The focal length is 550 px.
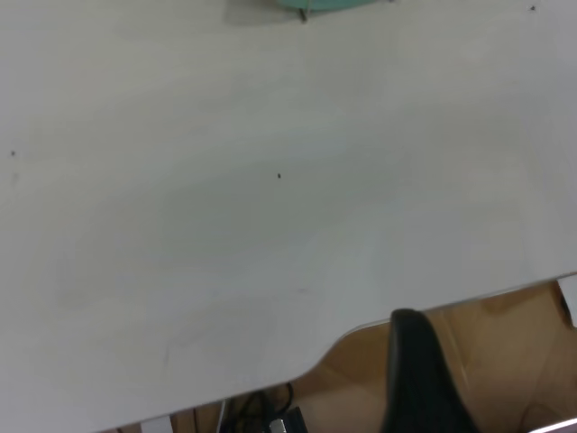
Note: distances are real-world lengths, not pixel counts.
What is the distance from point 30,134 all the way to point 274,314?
0.249m

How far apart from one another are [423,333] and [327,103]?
0.376m

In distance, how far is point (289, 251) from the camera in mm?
424

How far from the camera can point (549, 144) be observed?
45.7 centimetres

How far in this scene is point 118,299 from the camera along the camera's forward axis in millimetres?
412

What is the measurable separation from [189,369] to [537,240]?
28.0 cm

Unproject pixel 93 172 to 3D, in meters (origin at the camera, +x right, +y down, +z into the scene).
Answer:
(-0.161, -0.040, 0.444)

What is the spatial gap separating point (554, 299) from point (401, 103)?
21.3 centimetres

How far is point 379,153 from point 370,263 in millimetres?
94

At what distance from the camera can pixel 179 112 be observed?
463 mm

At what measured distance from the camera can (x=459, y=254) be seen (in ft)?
1.396

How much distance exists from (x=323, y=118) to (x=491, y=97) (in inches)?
5.68

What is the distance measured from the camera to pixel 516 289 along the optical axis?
419 mm

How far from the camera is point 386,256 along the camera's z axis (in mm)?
424

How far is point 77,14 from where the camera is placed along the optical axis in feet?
1.619

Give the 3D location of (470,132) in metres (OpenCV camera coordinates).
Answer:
(0.145, -0.075, 0.460)

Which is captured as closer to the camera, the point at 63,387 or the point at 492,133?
the point at 63,387

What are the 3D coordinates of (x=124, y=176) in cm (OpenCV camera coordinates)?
(-13.6, -3.7, 44.3)

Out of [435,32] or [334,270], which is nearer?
[334,270]

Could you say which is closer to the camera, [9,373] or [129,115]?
[9,373]

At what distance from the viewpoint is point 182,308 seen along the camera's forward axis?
410 mm
